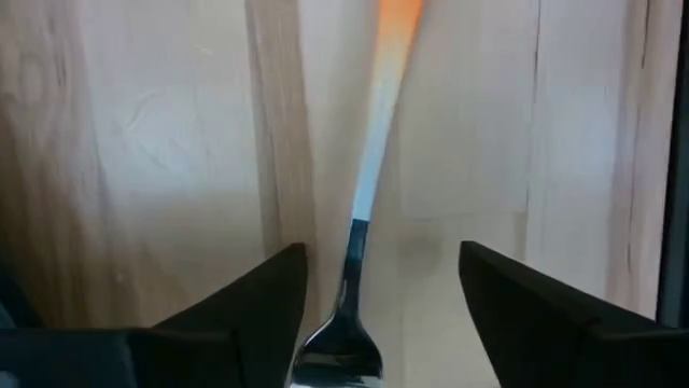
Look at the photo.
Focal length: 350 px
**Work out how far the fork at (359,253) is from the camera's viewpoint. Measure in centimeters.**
10.9

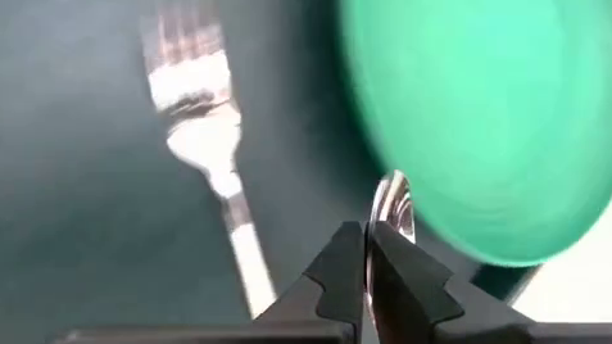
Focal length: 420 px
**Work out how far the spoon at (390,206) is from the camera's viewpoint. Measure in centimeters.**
11.6

